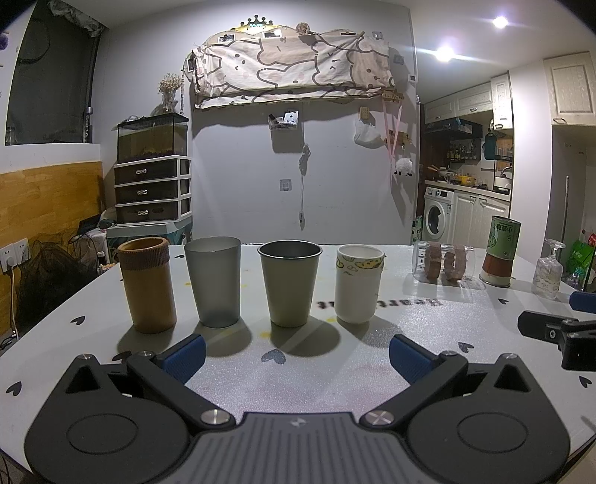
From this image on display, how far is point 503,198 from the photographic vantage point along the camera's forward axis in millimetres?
1735

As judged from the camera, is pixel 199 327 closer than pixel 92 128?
Yes

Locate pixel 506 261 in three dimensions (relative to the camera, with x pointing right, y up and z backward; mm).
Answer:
(452, 20, -475)

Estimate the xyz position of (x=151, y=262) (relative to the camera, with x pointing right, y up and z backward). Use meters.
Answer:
(-0.184, 0.011, -0.315)

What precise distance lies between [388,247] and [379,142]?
2.401ft

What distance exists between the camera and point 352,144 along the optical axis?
121.4 centimetres

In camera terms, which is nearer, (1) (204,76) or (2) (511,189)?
(1) (204,76)

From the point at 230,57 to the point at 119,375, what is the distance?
1438 millimetres

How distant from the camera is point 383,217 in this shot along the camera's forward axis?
1344mm

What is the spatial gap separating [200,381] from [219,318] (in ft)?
0.365

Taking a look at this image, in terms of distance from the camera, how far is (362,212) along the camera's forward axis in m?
1.334

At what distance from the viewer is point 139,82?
3.388ft

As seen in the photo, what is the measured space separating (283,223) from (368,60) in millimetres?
938

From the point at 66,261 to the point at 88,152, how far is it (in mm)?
720

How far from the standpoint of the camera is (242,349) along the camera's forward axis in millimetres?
324

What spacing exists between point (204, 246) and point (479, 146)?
3379 mm

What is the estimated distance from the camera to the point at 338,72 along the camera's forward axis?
1.049 meters

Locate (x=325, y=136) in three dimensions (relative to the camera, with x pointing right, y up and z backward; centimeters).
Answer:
(13.0, 63.9, -119.9)

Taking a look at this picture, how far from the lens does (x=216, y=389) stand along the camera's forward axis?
0.257 m

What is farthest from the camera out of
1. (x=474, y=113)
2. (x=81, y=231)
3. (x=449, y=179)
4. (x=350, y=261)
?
(x=449, y=179)

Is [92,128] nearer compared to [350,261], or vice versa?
[350,261]

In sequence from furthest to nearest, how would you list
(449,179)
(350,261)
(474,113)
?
1. (449,179)
2. (474,113)
3. (350,261)

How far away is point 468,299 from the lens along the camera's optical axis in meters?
0.448
